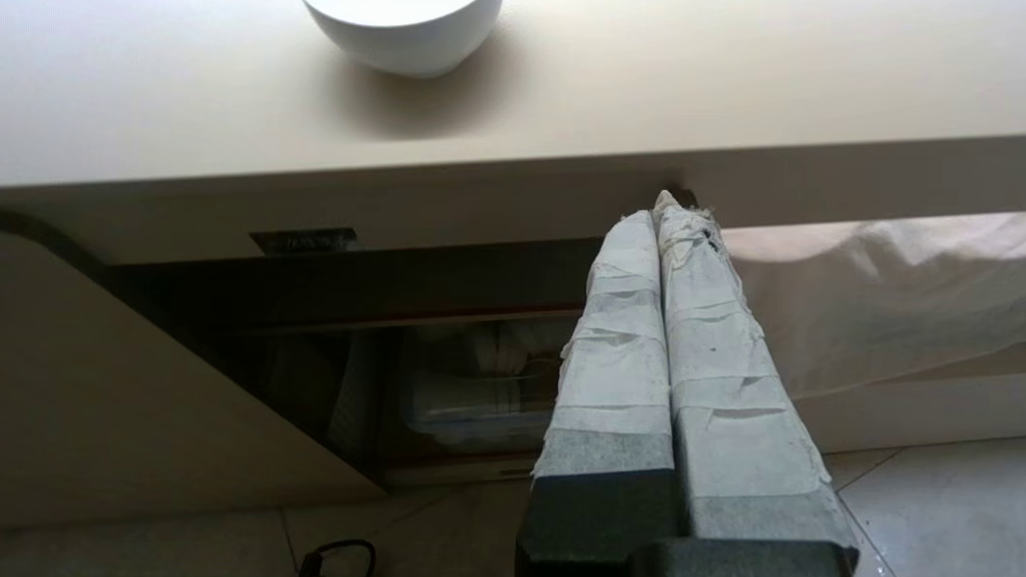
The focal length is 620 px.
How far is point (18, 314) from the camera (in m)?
0.430
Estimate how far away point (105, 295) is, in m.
0.424
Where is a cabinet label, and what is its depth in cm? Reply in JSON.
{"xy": [306, 240], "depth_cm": 40.1}
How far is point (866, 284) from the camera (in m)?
0.694
